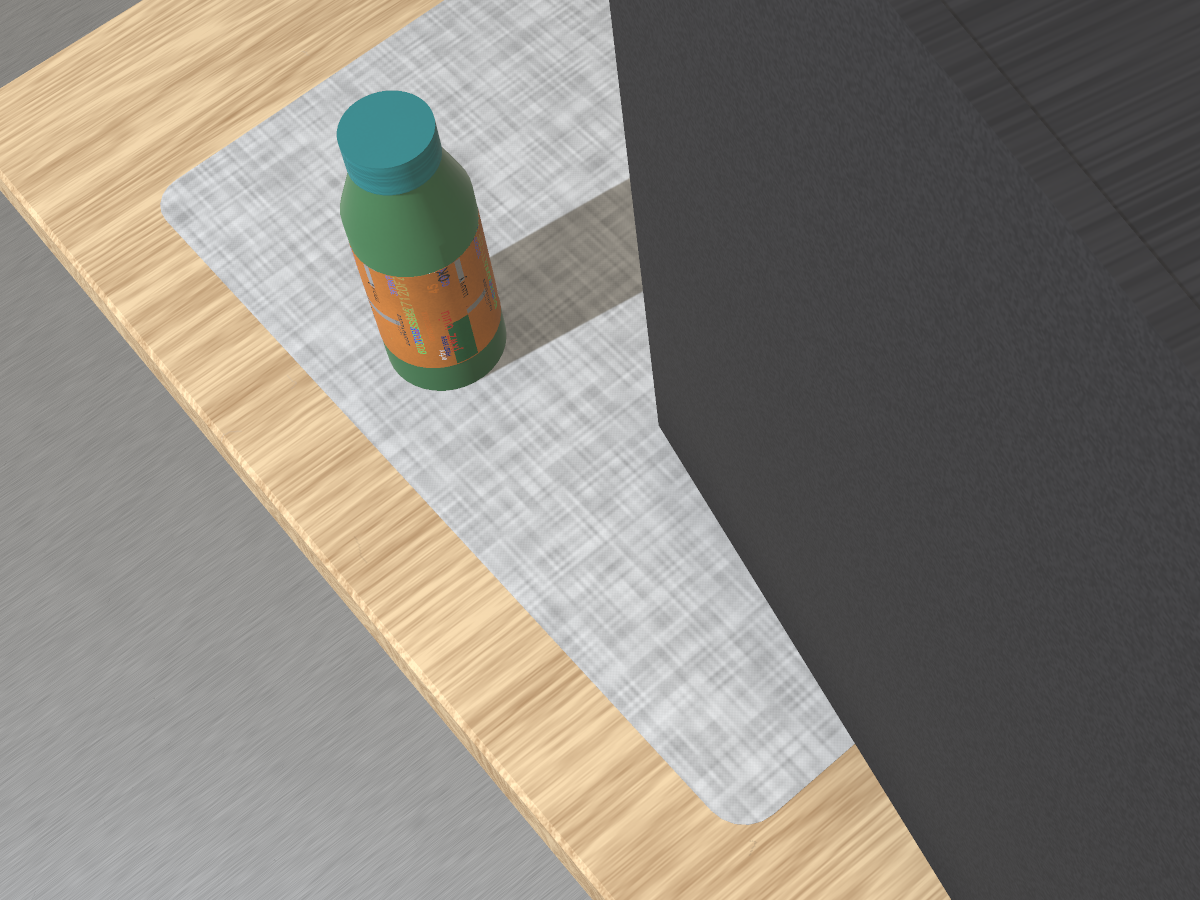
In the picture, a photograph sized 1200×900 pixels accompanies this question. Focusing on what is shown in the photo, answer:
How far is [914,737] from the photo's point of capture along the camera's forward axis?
49.8 cm

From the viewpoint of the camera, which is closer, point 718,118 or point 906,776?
point 718,118

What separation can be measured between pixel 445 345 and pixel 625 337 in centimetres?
6.7

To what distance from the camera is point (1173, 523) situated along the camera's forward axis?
29.0 cm

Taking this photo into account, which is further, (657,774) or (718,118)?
(657,774)

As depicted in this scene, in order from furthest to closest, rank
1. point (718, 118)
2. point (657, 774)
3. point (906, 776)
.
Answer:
point (657, 774), point (906, 776), point (718, 118)

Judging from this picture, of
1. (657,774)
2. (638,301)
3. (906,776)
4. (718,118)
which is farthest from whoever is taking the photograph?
(638,301)

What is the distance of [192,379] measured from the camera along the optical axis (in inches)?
25.89

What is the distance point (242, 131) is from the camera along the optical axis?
2.339ft

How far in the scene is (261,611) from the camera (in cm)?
163.6

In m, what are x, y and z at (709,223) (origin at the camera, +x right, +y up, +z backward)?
(0.027, 0.056, -0.460)

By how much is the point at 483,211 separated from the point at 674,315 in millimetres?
166

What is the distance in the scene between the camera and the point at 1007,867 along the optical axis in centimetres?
46.9

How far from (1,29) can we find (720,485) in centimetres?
165.8

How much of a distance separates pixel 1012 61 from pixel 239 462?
401 mm

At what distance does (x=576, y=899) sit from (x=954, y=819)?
3.367 feet

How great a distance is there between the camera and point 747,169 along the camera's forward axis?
411mm

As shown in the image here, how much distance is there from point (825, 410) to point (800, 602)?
12.6 cm

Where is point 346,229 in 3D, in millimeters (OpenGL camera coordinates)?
(-80, 69, -583)

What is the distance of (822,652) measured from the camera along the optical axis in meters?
0.555

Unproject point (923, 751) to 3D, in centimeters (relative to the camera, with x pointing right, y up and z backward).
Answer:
(8.6, -8.1, -49.6)

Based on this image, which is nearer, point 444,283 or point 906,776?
point 906,776

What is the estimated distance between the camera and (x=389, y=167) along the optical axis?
21.62 inches
